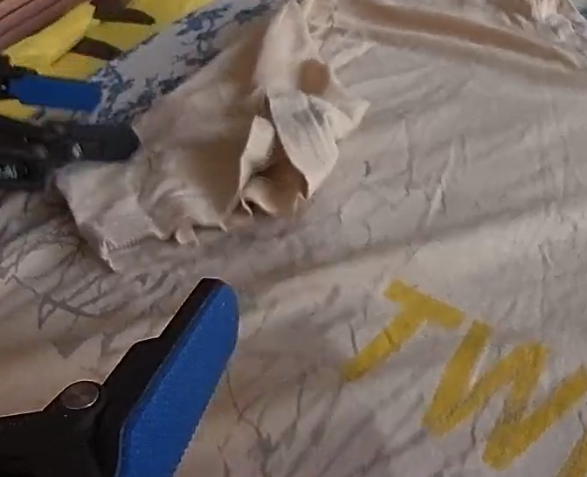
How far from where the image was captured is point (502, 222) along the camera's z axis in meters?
0.199

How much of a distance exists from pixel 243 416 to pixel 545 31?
0.279 metres

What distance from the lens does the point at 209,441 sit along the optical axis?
162mm

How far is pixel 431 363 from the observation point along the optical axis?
0.545 ft

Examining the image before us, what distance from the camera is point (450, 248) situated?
0.195m

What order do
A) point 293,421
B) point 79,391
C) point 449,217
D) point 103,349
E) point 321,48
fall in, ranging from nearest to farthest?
point 79,391 < point 293,421 < point 103,349 < point 449,217 < point 321,48

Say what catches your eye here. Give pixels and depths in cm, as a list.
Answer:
- beige T-shirt (529,190): 20.8 cm

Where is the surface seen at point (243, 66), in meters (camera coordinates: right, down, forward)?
(-0.032, -0.098, 0.303)

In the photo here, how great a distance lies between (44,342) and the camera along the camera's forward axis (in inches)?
7.93

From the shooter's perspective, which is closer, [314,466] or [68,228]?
[314,466]

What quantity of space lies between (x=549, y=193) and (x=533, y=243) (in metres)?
0.030

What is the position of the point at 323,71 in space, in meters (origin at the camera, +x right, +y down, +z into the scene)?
(0.015, -0.089, 0.278)

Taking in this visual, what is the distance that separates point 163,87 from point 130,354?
0.269 metres

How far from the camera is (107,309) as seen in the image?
0.680 ft

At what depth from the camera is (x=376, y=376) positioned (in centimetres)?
16.6

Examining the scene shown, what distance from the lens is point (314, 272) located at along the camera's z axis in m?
0.199

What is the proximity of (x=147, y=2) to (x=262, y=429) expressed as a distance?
589 millimetres

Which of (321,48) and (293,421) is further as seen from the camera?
(321,48)
